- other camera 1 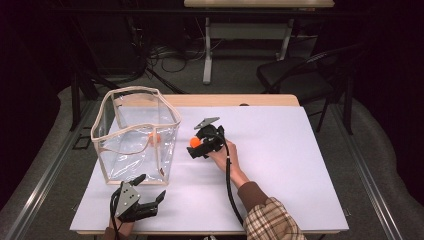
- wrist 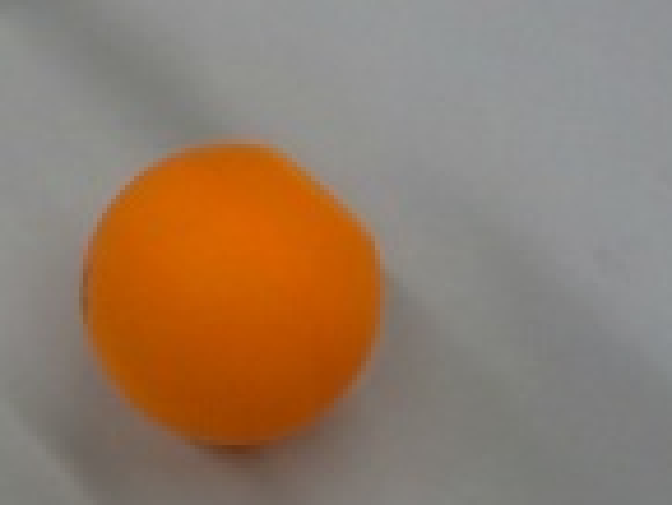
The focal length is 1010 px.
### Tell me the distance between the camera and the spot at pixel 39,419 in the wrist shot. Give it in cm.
around 14.4 cm

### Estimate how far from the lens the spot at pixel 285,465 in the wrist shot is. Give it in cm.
around 14.8 cm

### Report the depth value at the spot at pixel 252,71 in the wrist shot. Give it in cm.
around 18.0 cm

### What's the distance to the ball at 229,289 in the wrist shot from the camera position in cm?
around 12.1 cm

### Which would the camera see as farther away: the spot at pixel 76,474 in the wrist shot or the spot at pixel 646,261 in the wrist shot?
the spot at pixel 646,261 in the wrist shot

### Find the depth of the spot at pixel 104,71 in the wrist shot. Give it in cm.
around 17.4 cm

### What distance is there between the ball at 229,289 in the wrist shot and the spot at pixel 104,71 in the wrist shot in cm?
around 7.0 cm

